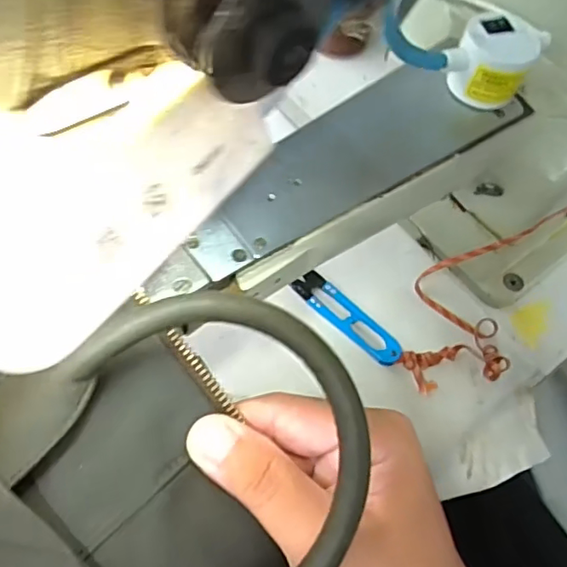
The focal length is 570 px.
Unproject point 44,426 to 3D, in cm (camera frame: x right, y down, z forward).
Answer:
(-7.8, 4.7, 18.6)

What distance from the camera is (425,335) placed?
39.0 cm

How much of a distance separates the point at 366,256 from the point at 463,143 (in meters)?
0.152

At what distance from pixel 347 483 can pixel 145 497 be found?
3.02 inches

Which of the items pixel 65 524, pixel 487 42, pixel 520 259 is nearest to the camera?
pixel 65 524

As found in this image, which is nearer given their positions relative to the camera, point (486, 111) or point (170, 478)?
point (170, 478)

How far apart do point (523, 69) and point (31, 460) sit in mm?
267

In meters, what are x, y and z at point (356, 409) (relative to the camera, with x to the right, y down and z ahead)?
(0.023, 0.040, 0.181)

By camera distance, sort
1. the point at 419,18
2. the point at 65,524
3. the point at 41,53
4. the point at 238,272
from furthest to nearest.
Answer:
1. the point at 419,18
2. the point at 238,272
3. the point at 65,524
4. the point at 41,53

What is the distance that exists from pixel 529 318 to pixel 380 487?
10.22 inches

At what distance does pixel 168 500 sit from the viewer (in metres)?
0.207

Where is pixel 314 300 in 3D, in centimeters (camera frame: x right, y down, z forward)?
(2.1, 1.2, 38.4)

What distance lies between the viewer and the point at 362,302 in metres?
0.416

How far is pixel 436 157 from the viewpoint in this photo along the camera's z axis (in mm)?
281

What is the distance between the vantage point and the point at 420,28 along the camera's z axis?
1.154ft

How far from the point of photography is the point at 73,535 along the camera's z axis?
0.200 m

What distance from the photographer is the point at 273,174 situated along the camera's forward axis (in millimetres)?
263

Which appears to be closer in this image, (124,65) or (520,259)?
(124,65)

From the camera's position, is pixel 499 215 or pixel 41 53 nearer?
pixel 41 53

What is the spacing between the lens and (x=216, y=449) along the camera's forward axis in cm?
20.5

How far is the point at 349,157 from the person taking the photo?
10.86 inches

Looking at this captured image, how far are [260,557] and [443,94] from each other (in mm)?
237

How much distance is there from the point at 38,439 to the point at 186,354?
0.059 metres
